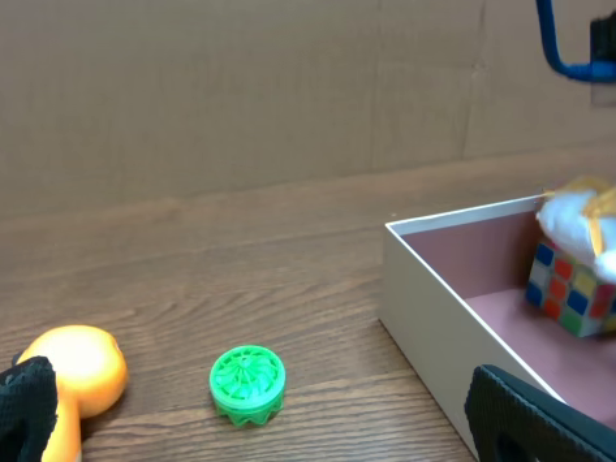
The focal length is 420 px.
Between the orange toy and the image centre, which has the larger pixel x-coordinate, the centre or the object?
the centre
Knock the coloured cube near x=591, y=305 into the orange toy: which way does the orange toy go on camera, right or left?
left
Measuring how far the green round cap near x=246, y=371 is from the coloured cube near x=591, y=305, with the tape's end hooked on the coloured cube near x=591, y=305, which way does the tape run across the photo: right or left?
left
